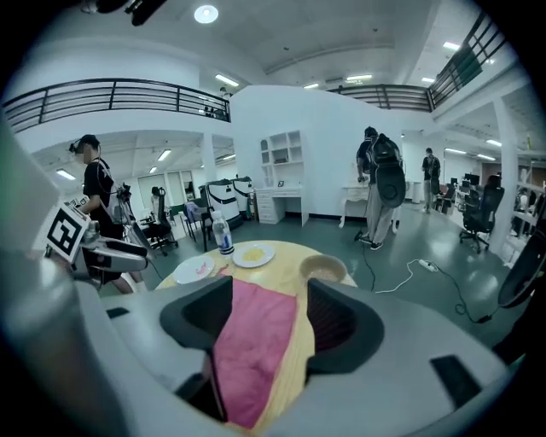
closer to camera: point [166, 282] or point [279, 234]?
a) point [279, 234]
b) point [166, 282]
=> b
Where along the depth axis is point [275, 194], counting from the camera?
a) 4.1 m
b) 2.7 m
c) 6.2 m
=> b
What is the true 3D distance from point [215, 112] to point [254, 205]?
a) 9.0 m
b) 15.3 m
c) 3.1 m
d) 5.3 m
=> c
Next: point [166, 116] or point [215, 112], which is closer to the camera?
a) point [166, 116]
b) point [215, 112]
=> a
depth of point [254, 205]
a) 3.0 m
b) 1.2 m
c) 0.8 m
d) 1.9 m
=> a
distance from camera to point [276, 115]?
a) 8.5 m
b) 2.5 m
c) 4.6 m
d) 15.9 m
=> b
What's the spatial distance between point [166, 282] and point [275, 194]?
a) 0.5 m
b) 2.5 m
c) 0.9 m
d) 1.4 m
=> b
